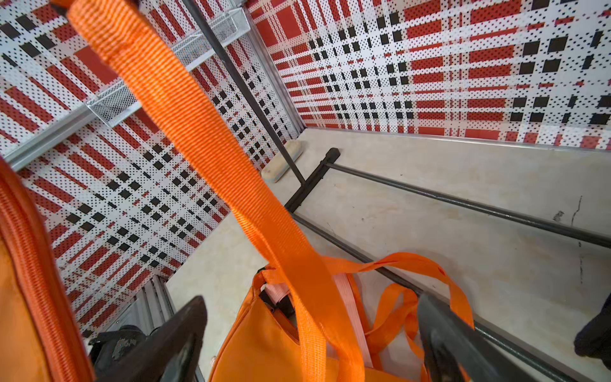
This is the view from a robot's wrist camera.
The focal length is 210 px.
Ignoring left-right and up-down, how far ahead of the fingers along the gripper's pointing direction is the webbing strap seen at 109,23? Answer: Roughly 2.9 cm ahead of the tips.
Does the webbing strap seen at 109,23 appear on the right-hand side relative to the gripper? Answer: No.
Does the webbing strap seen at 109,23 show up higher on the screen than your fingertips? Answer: Yes.
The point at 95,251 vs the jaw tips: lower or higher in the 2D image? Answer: The point at 95,251 is higher in the 2D image.
